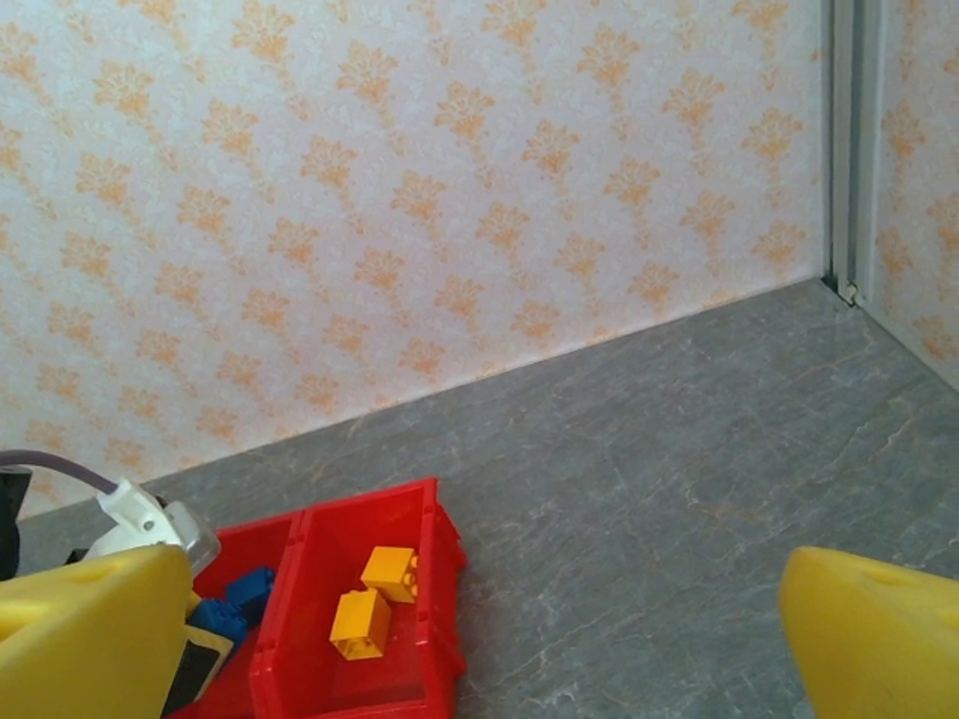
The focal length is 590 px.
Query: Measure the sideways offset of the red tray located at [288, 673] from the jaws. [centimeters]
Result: 13.7 centimetres left
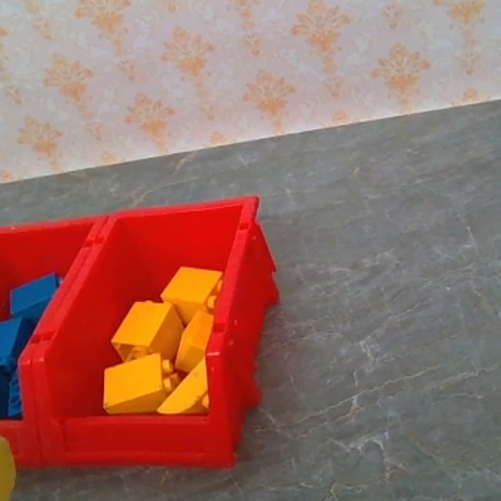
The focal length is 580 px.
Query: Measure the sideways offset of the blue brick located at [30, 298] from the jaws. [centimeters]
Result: 22.0 centimetres left
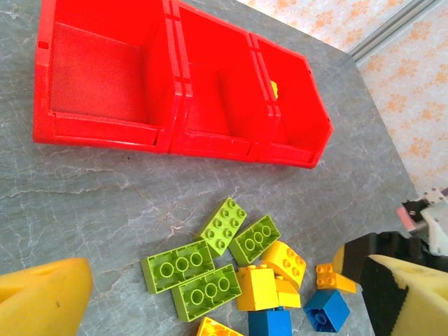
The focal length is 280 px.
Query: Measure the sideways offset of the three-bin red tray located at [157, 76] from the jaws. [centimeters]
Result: 7.4 centimetres left
